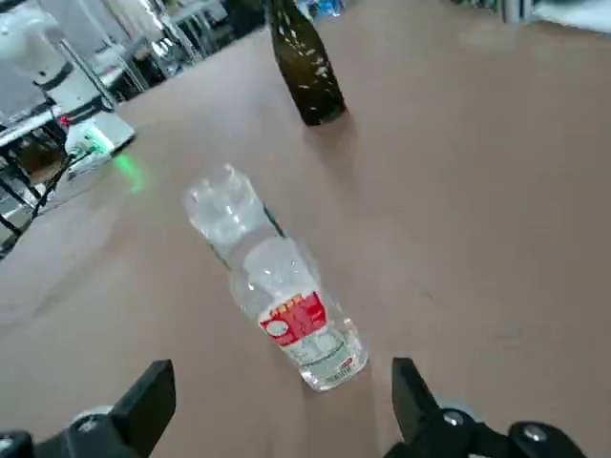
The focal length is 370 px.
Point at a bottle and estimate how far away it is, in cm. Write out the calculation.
Location: (279, 291)
Endpoints: (238, 304), (309, 256)
Apparent size = sqrt((309 - 238)^2 + (304 - 256)^2) = 86 px
Physical size: about 5.3 cm
Distance from the camera = focal length * physical size / apparent size = 370 * 5.3 / 86 = 22.8 cm
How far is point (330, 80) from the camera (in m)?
0.638
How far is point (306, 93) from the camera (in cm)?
63.8
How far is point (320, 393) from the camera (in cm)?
30.5
